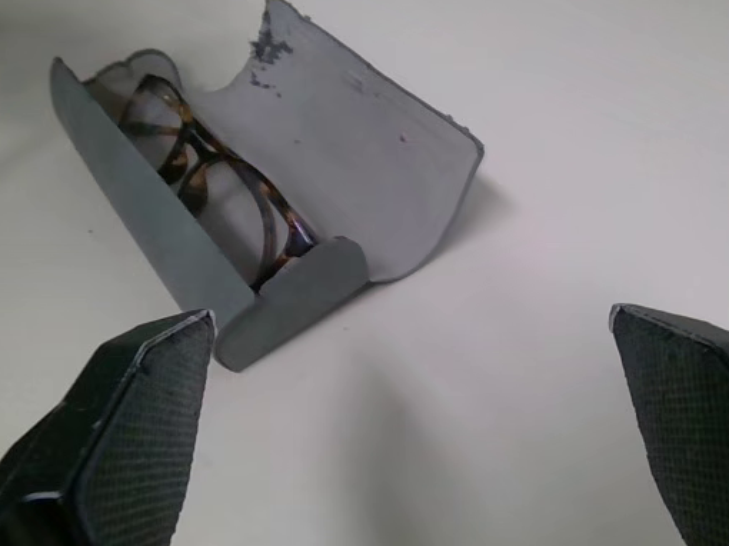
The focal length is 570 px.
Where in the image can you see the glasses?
[209,165]

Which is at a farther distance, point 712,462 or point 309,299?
point 309,299

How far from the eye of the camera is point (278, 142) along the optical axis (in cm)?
26.2

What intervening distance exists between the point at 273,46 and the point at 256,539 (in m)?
0.215

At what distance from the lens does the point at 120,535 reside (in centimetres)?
6.2

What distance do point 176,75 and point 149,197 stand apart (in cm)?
11.0

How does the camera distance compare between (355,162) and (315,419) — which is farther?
(355,162)

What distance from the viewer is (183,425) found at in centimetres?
8.2

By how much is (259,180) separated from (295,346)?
3.00 inches

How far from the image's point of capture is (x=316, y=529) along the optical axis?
14.8 centimetres

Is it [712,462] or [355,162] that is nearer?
[712,462]

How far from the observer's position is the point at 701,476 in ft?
0.242

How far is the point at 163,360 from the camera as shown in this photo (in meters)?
0.076

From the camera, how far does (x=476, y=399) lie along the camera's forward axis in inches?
6.82

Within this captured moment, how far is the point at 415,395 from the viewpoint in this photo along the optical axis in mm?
175

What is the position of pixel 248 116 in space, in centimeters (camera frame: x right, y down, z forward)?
(-5.7, -7.6, 27.4)

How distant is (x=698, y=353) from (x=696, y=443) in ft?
0.040

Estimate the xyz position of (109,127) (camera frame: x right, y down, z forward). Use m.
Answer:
(-0.095, -0.054, 0.208)
